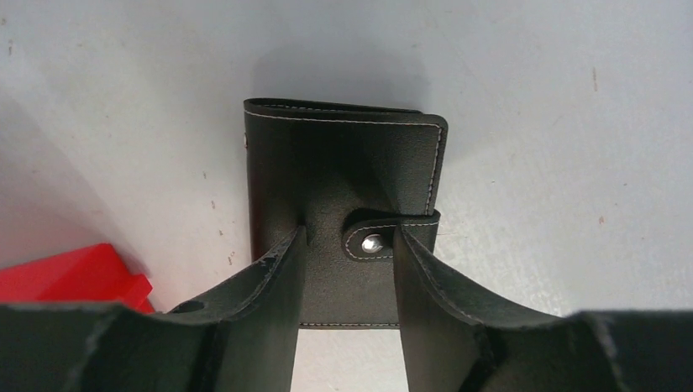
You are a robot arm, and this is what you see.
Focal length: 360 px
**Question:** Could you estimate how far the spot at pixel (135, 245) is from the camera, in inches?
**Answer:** 7.1 in.

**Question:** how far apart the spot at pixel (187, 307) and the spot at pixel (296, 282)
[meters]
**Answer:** 0.037 m.

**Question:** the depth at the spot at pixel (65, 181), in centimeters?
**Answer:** 16.7 cm.

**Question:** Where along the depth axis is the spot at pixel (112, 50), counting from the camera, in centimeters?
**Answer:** 14.3 cm.

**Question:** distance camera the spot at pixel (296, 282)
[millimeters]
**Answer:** 107 mm.

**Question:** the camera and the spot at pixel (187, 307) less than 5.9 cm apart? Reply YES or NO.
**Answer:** NO.

